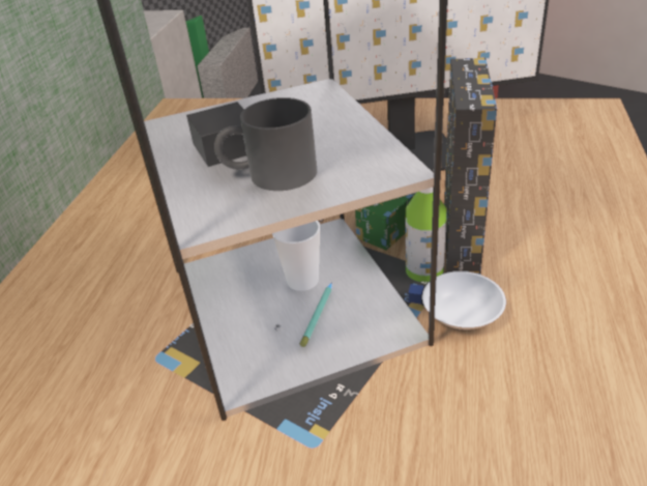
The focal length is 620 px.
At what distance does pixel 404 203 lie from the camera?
1089mm

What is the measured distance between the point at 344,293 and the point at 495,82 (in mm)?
597

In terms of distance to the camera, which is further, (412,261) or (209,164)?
(412,261)

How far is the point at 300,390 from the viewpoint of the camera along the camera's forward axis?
2.836ft

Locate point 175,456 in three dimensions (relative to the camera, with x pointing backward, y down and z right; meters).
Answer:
(-0.798, 0.276, -0.191)

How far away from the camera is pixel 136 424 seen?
843mm

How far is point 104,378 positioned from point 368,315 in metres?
0.41

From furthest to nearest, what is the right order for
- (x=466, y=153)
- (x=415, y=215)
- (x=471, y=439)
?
(x=415, y=215)
(x=466, y=153)
(x=471, y=439)

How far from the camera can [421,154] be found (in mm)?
1337

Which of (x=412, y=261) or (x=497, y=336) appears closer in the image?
(x=497, y=336)

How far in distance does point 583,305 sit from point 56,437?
79.1 cm

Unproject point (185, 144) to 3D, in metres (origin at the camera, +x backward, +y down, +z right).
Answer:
(-0.856, -0.137, -0.191)

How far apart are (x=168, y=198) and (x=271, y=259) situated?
0.36 m

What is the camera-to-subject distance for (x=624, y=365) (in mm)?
856

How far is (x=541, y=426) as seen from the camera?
789 millimetres

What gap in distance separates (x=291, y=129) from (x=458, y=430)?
0.44 metres

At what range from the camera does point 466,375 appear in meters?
0.86

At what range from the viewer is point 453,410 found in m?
0.82

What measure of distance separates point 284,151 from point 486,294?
44.1 cm

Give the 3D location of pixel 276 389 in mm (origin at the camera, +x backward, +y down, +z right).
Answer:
(-855, 202, -65)

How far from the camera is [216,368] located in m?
0.89

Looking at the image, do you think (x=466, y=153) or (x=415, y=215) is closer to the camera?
(x=466, y=153)

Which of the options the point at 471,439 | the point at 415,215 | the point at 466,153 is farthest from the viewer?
the point at 415,215
